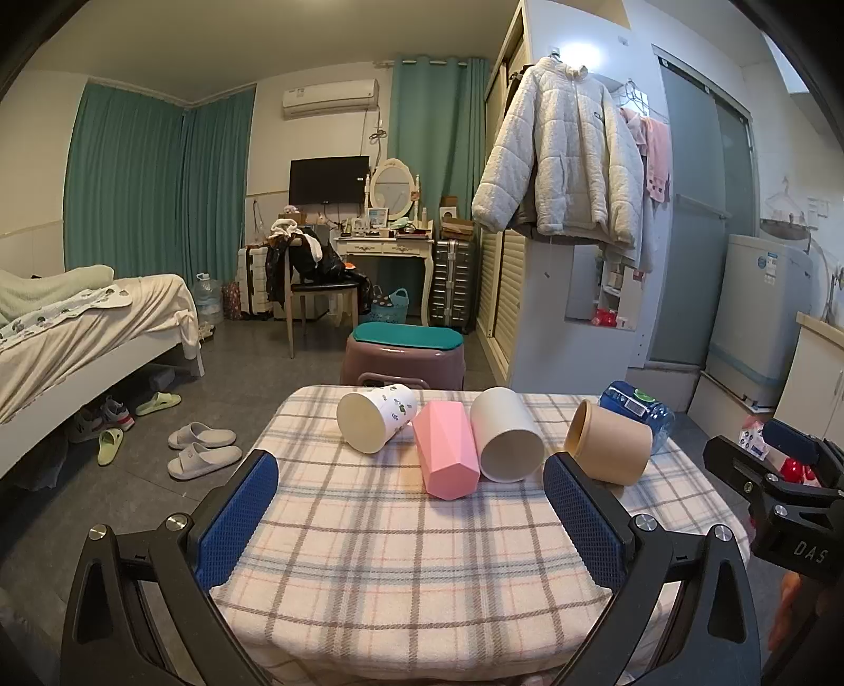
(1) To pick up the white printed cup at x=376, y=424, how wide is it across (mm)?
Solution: 65 millimetres
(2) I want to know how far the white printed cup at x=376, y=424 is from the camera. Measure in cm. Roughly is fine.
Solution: 34 centimetres
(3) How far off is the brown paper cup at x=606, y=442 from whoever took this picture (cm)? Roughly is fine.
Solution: 28 centimetres
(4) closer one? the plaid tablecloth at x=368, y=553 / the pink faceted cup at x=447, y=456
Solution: the plaid tablecloth
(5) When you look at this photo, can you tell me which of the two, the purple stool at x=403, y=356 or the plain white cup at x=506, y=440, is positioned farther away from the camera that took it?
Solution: the purple stool
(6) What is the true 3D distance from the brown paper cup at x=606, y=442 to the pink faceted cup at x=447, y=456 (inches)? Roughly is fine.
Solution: 6 inches
